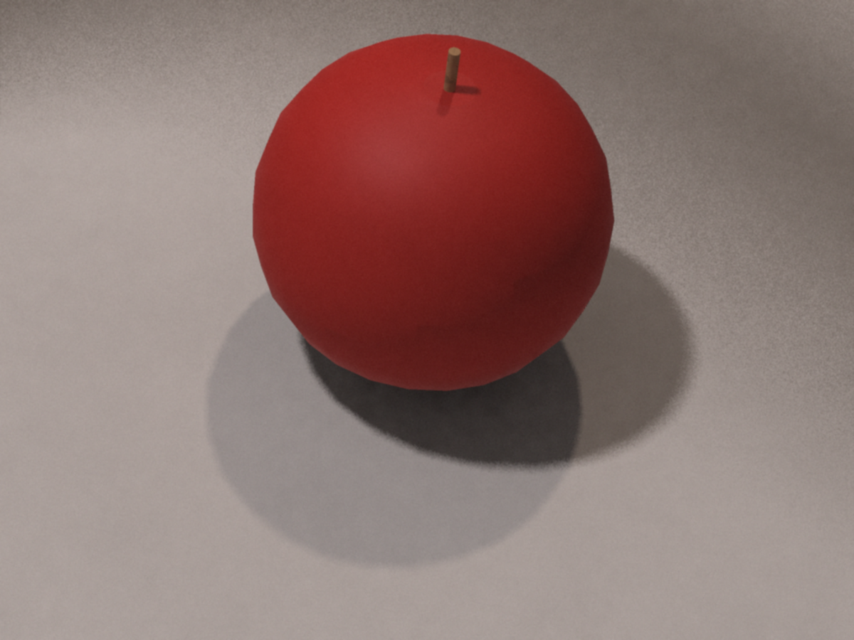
100 centimeters — is the surface at (287, 264) closer than that to the camera? Write 1 for yes and 0 for no.

1

100 centimeters — is the surface at (683, 577) closer than that to the camera? Write 1 for yes and 0 for no.

1

30 centimeters — is the surface at (115, 200) closer than that to the camera? Write 1 for yes and 0 for no.

0

200 centimeters — is the surface at (345, 101) closer than that to the camera? Write 1 for yes and 0 for no.

1

40 centimeters — is the surface at (380, 252) closer than that to the camera? Write 1 for yes and 0 for no.

0

100 centimeters — is the surface at (435, 302) closer than that to the camera? Write 1 for yes and 0 for no.

1

